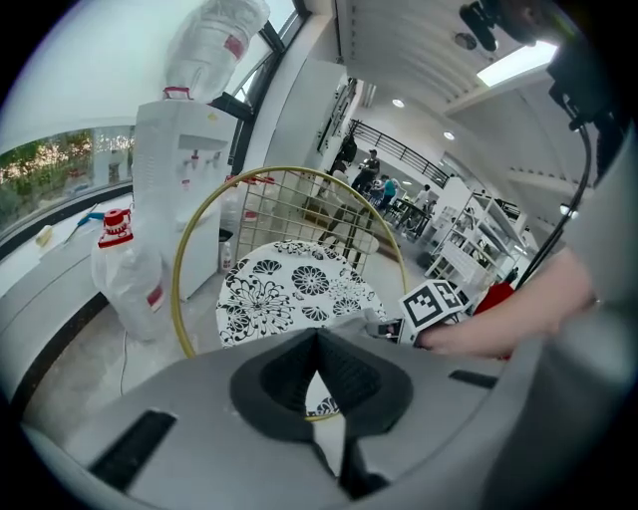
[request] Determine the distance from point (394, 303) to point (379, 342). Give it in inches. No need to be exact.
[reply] Estimated: 63 in.
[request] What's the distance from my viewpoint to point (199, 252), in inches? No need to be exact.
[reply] Somewhere near 25 in.
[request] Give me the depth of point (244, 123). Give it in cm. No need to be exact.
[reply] Looks like 118 cm.
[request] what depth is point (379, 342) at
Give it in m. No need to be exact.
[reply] 0.08 m.
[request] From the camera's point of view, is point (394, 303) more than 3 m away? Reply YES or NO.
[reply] NO
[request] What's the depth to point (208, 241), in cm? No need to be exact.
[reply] It's about 67 cm away.
